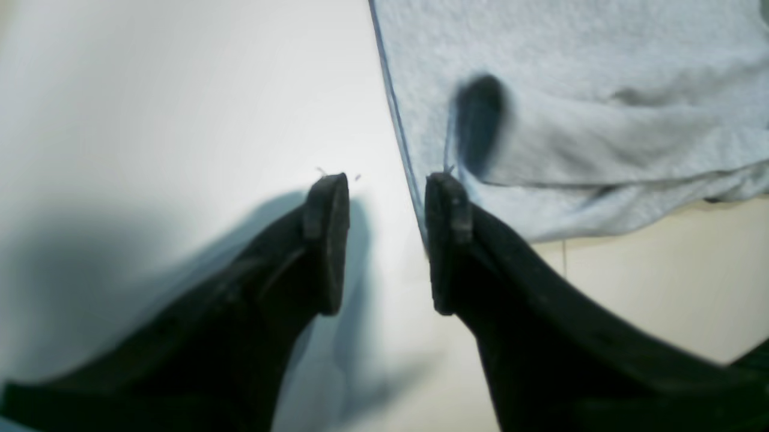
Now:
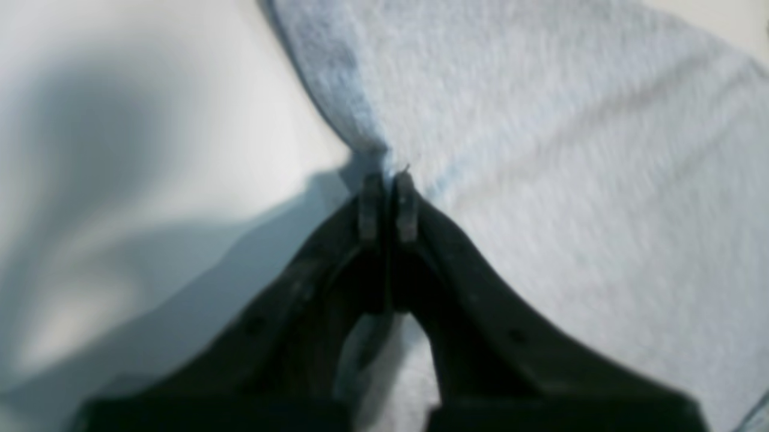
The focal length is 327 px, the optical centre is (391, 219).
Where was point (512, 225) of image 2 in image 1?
out of view
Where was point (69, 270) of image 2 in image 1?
out of view
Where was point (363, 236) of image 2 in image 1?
on the gripper
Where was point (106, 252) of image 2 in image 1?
out of view
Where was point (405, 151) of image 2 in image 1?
out of view
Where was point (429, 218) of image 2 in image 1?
on the gripper
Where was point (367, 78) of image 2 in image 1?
out of view
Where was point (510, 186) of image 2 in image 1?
out of view
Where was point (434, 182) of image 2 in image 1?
out of view
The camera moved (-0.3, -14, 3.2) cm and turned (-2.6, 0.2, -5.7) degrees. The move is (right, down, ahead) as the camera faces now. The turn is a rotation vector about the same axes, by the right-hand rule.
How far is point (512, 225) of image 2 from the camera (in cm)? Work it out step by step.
Match in image 1: out of view, so can't triangulate
Depth: about 14.5 cm
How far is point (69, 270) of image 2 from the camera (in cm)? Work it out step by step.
Match in image 1: out of view, so can't triangulate
Depth: about 9.4 cm
